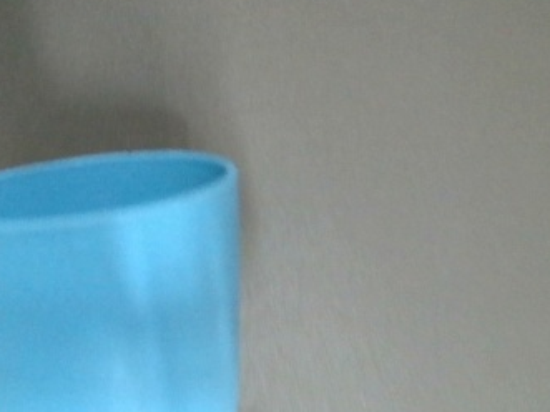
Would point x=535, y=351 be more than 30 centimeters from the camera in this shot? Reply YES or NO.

NO

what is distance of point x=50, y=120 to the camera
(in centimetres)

Around 18.8 centimeters

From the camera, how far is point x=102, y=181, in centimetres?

Around 18.8 centimeters

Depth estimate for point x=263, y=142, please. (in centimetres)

Around 20.3 centimeters

